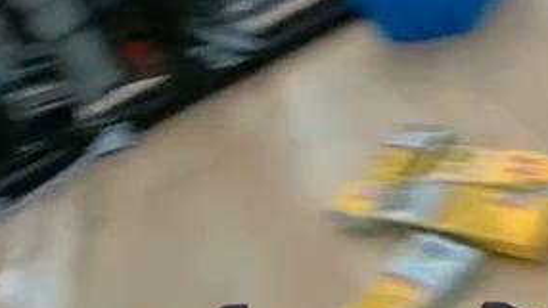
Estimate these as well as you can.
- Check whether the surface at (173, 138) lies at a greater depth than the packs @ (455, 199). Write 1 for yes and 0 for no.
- 1
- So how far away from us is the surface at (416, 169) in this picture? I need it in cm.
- 39.2 cm.
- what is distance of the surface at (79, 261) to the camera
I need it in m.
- 0.539 m.
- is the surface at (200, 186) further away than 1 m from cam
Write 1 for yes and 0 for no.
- 0
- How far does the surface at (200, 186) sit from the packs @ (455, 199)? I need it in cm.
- 26.3 cm.
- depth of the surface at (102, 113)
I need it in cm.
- 70.0 cm.
